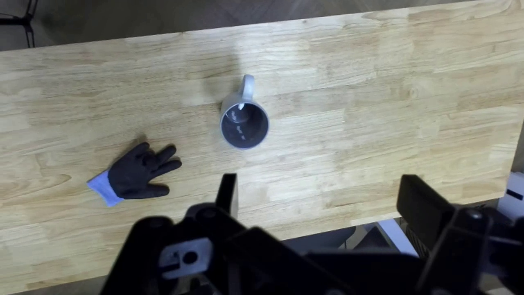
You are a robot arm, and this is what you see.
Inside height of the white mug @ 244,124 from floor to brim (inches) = 5 in
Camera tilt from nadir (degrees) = 24 deg
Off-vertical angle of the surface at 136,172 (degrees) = 85 deg
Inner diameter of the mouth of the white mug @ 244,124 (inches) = 3 in
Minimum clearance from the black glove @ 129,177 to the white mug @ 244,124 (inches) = 4 in
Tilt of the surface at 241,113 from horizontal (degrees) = 11 deg
